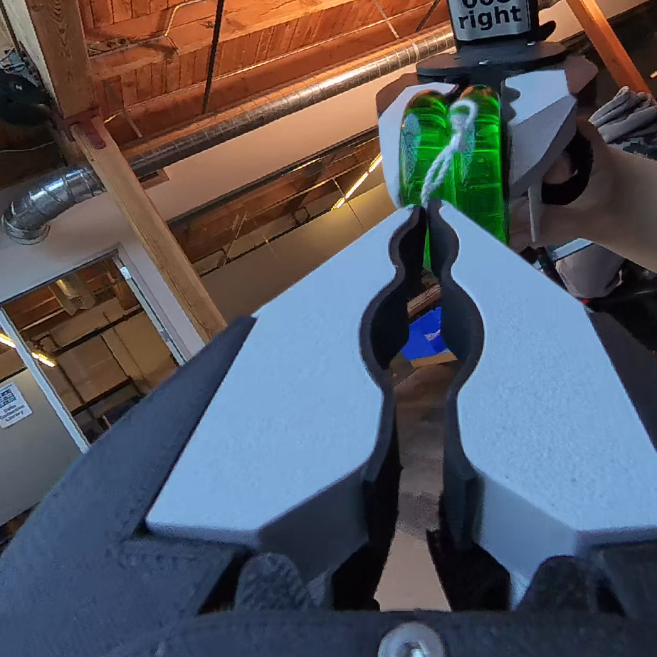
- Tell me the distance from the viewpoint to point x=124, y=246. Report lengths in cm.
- 519.5 cm
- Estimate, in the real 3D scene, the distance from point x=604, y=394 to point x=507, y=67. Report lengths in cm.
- 20.5 cm
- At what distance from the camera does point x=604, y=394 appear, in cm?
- 7.7 cm
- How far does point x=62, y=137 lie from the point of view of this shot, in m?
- 4.401 m
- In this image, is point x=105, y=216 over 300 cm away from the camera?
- yes
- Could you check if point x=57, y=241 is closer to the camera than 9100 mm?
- yes
